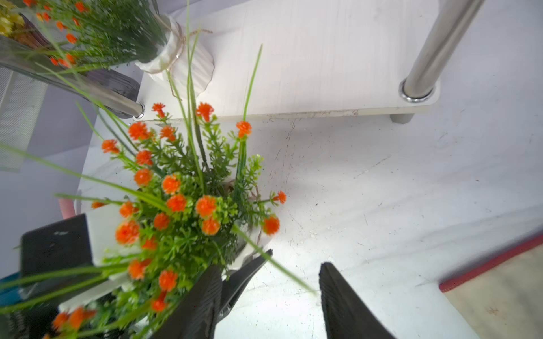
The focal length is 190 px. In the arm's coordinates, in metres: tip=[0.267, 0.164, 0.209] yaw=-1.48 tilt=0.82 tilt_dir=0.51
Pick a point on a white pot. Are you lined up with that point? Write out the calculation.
White pot: pixel (170, 59)
Where the gripper would land if lowered straight down: (324, 241)
Gap right in the image ≈ -0.185 m
Gap up in the image ≈ 0.237 m
Image right, in the arm's axes = (cos(yaw), sin(yaw)) = (cos(-1.48), sin(-1.48)) = (0.091, -0.996)
Image up, in the arm's axes = (-sin(yaw), cos(yaw)) = (0.996, 0.091)
Move = gap right · image right + gap up · image up = -0.185 · (0.091, -0.996) + 0.237 · (0.996, 0.091) = (0.219, 0.206) m
Target = tip + move = (0.267, 0.164) + (0.219, 0.206) = (0.486, 0.370) m
Distance to move = √(0.219² + 0.206²) = 0.301 m
Lined up (within 0.02 m)? 0.301 ≥ 0.02, so no
